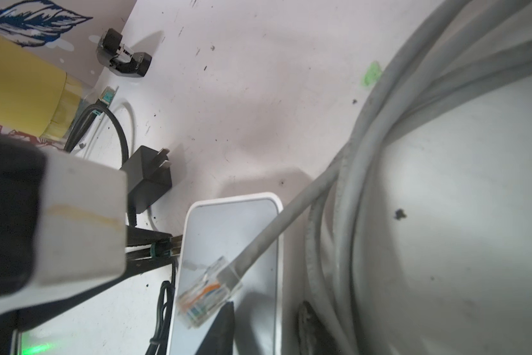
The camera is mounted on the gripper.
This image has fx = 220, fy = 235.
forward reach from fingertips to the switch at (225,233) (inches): 1.1
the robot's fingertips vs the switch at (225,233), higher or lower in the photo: lower
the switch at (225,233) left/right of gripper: left
